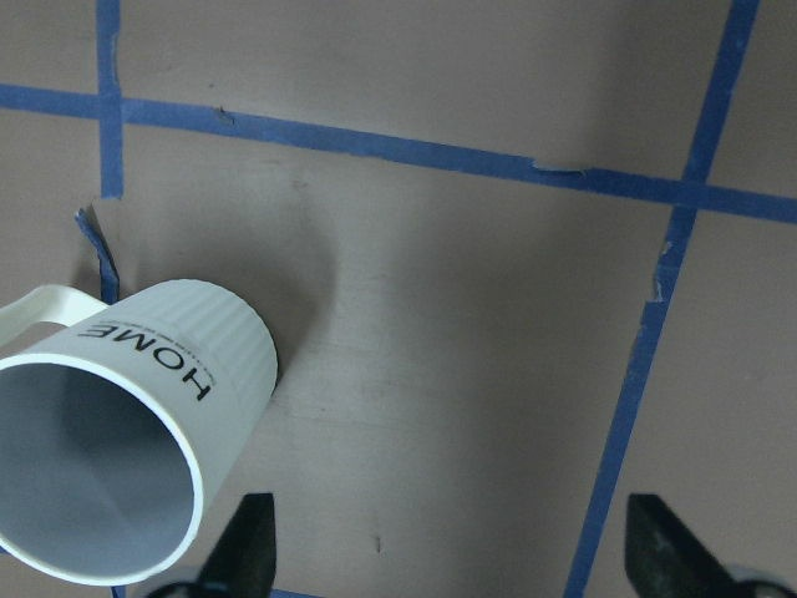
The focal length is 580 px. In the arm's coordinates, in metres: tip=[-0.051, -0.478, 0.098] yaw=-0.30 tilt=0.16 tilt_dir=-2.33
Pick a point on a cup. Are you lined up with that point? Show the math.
Cup: pixel (123, 436)
Where the gripper would land: (446, 368)
Gap right in the picture ≈ -0.141 m
Gap up in the picture ≈ -0.022 m
Picture right, in the arm's axes = (cos(yaw), sin(yaw)) = (cos(-0.30), sin(-0.30)) = (0.955, -0.296)
Picture up, in the arm's axes = (-sin(yaw), cos(yaw)) = (0.296, 0.955)
Move = gap right × picture right + gap up × picture up = -0.141 × (0.955, -0.296) + (-0.022) × (0.296, 0.955) = (-0.141, 0.021) m
Target = tip + move = (-0.051, -0.478) + (-0.141, 0.021) = (-0.192, -0.457) m
Length of the move = √((-0.141)² + 0.021²) = 0.143 m
Lined up (within 0.02 m)? 0.143 ≥ 0.02, so no
